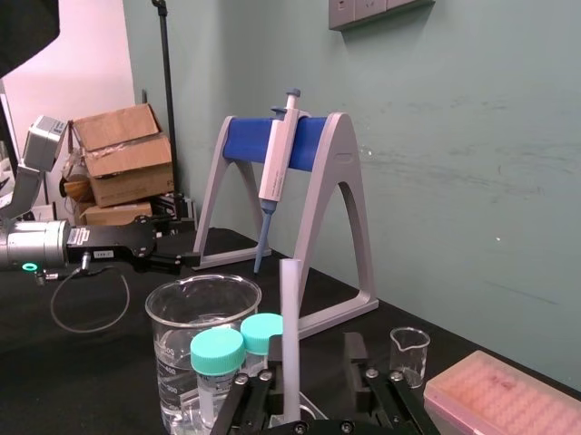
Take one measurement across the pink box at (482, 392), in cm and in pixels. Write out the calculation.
Physical size ≈ 10.9 cm
Edges: (424, 392), (561, 392)
Size in pixels = 561 - 424 = 137 px
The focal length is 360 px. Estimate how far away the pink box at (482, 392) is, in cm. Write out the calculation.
Depth = focal length × physical size / size in pixels = 360 × 10.9 / 137 = 28.6 cm
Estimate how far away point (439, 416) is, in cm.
28.3
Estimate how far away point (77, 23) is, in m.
2.134
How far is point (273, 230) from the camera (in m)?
1.244
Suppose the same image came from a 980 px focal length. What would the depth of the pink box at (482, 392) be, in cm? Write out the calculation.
Depth = focal length × physical size / size in pixels = 980 × 10.9 / 137 = 78.0 cm
